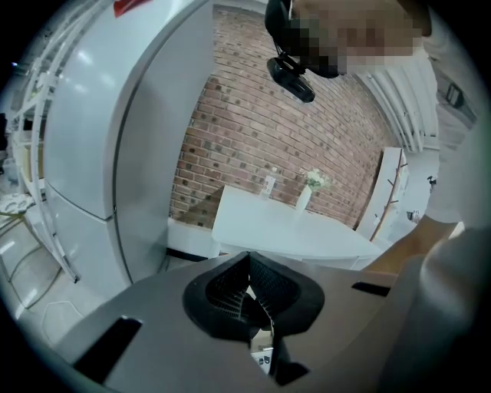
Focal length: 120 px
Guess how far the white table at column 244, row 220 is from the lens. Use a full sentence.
Seen from the camera, the white table at column 244, row 220 lies at a depth of 384 millimetres.

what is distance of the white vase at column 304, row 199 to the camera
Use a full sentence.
In this image, the depth of the white vase at column 304, row 199 is roughly 766 millimetres.

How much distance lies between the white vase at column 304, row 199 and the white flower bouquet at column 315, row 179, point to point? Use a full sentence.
Taking depth into account, the white vase at column 304, row 199 and the white flower bouquet at column 315, row 179 are 154 millimetres apart.

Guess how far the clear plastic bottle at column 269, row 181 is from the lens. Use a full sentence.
Seen from the camera, the clear plastic bottle at column 269, row 181 lies at a depth of 718 millimetres.

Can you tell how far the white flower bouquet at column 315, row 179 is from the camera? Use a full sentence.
Along the camera's viewing axis, the white flower bouquet at column 315, row 179 is 706 millimetres out.

